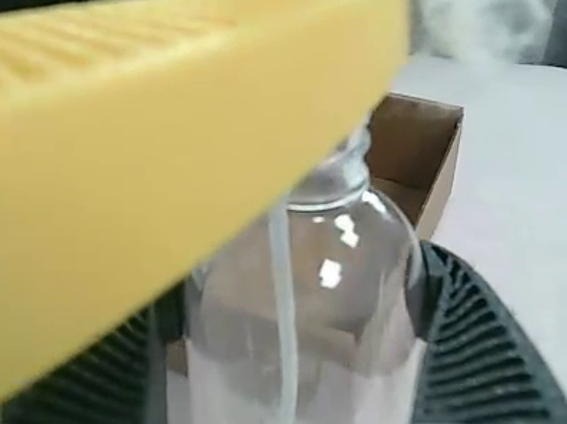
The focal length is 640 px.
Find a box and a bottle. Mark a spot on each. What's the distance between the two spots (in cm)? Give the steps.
Box: at (412, 159), depth: about 33.8 cm
Bottle: at (354, 247), depth: about 11.0 cm
Difference in the image plane: about 5.3 cm
Depth difference = 33.8 - 11.0 = 22.8 cm
Straight-line distance = sqrt(difference in the image plane^2 + depth difference^2) = sqrt(5.3^2 + 22.8^2) = 23.4 cm
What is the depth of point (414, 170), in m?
0.341
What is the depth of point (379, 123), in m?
0.334
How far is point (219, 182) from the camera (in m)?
0.061
